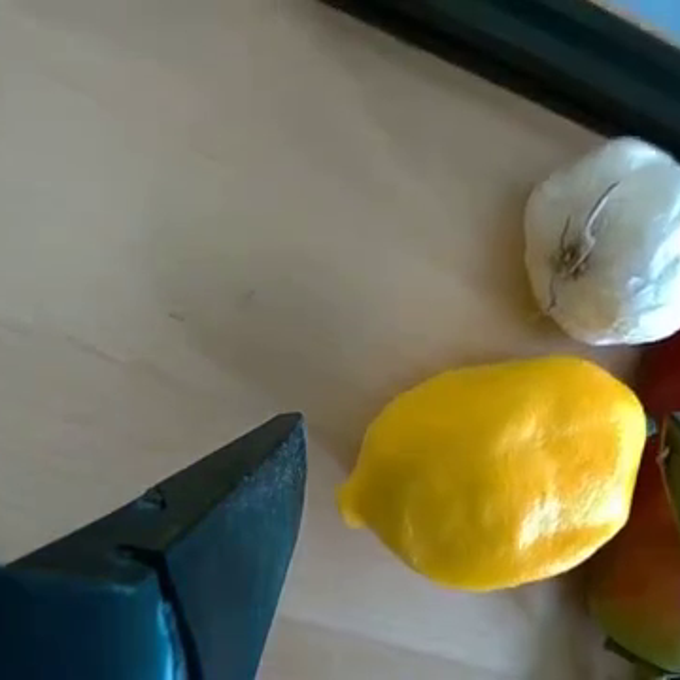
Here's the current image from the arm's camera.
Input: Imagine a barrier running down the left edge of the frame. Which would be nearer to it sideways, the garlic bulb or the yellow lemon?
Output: the yellow lemon
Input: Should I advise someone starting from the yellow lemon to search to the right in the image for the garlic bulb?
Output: yes
